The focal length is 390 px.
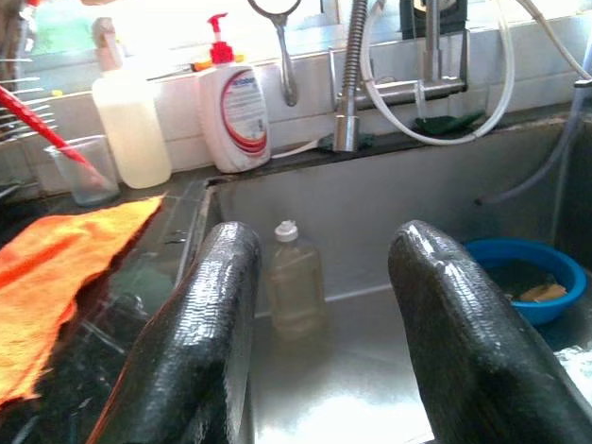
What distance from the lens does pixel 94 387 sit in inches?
7.09

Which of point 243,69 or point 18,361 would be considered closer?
point 18,361

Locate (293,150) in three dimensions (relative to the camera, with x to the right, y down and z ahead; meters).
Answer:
(-0.004, -0.101, 0.531)

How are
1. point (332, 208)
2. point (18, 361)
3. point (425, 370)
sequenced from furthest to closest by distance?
point (332, 208), point (18, 361), point (425, 370)

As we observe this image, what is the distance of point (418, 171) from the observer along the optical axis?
52.3cm

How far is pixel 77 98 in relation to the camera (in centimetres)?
46.9

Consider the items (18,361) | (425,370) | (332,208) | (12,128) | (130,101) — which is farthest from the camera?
(332,208)

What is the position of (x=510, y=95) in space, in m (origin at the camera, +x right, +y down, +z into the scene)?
(0.306, -0.180, 0.528)

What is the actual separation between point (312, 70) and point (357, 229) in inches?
8.98

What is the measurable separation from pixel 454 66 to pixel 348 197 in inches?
9.21

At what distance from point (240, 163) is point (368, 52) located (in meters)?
0.21

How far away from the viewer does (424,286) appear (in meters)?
0.08

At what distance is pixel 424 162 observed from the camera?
520 mm

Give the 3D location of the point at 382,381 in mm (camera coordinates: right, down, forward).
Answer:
(102, 187, 440)

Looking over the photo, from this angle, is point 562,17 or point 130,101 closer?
point 130,101

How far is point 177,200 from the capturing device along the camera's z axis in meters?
0.43

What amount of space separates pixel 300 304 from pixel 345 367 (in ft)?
0.32

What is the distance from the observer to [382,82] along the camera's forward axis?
53.3 centimetres

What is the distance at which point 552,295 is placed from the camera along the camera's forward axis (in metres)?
0.48

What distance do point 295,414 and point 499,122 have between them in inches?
19.14

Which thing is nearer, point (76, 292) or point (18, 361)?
point (18, 361)

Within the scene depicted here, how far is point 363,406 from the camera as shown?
0.41 meters

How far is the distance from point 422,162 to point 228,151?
0.27 m
